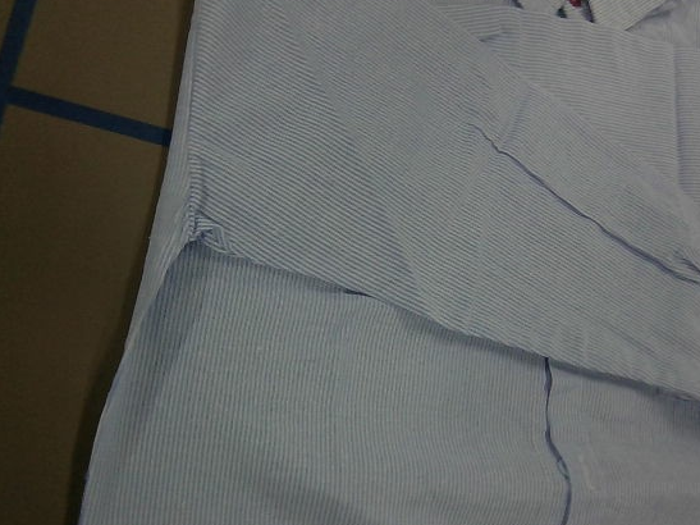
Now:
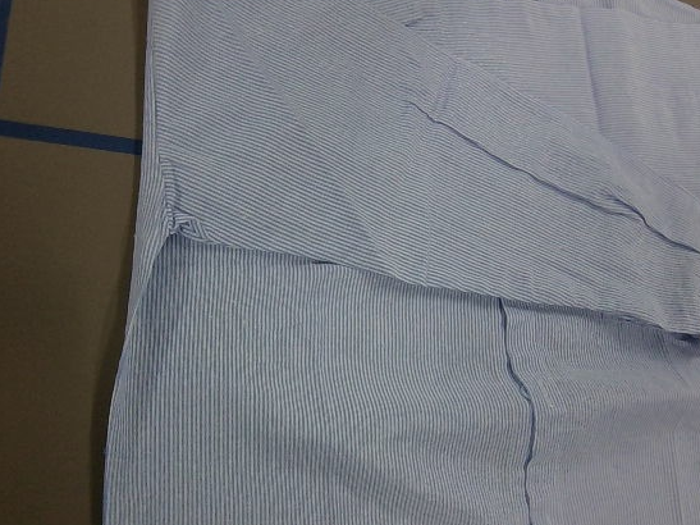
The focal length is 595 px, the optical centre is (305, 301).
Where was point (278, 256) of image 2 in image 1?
[306, 280]
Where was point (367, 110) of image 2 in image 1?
[427, 129]
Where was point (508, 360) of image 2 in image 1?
[548, 428]
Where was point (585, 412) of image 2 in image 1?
[626, 498]
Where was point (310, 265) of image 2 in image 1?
[340, 294]
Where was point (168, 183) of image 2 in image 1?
[194, 184]
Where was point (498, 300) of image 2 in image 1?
[545, 359]
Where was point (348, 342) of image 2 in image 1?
[372, 385]
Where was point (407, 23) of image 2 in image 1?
[482, 38]
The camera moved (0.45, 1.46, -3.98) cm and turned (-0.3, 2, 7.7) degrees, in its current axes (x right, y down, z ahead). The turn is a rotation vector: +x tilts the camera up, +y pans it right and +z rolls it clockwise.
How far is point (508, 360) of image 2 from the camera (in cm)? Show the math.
Match in image 1: (548, 428)
Lens distortion: small
Corrected for the turn = (548, 428) rotated by (0.3, -2, -7.7) degrees = (538, 391)
Shift in y = 391 - 360 = 31 px
Pixels from centre = 391 - 301 = 90 px
Depth = (focal length * move down - pixels from centre * move ahead) / shift = (595 * 1.46 - 90 * (-3.98)) / 31 = (868.7 - (-358.2)) / 31 = 1226.9 / 31 = 39.6 cm
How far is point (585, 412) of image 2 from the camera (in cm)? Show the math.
Match in image 1: (626, 498)
Lens distortion: small
Corrected for the turn = (626, 498) rotated by (0.3, -2, -7.7) degrees = (622, 448)
Shift in x = 622 - 585 = 37 px
Pixels from centre = 622 - 305 = 317 px
Depth = (focal length * move right - pixels from centre * move ahead) / shift = (595 * 0.45 - 317 * (-3.98)) / 37 = (267.75 - (-1261.66)) / 37 = 1529.41 / 37 = 41.3 cm
